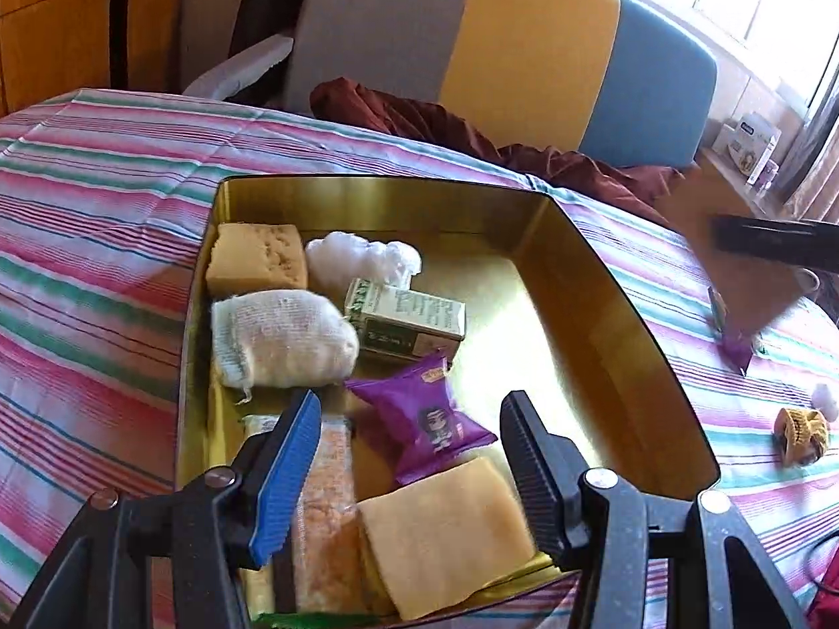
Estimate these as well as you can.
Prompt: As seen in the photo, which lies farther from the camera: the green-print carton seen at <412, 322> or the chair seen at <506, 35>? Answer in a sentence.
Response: The chair is further.

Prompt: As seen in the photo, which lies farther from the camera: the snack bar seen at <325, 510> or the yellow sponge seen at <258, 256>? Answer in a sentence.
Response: The yellow sponge is further.

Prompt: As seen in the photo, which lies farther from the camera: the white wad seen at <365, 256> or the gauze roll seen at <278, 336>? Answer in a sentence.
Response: The white wad is further.

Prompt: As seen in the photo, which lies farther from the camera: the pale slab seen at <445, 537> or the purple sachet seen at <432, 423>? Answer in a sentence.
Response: The purple sachet is further.

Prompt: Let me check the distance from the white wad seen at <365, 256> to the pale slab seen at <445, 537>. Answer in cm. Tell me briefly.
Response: Estimated: 17.1 centimeters.

